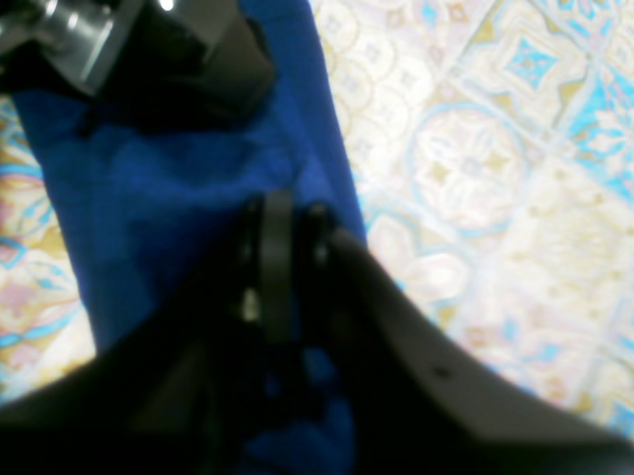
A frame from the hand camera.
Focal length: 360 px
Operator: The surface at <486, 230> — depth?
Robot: 23.2 cm
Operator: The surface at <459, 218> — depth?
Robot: 22.7 cm
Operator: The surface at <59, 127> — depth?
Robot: 16.0 cm
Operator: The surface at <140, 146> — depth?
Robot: 16.1 cm
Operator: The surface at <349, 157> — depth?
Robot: 21.2 cm
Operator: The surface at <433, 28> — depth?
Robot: 23.4 cm
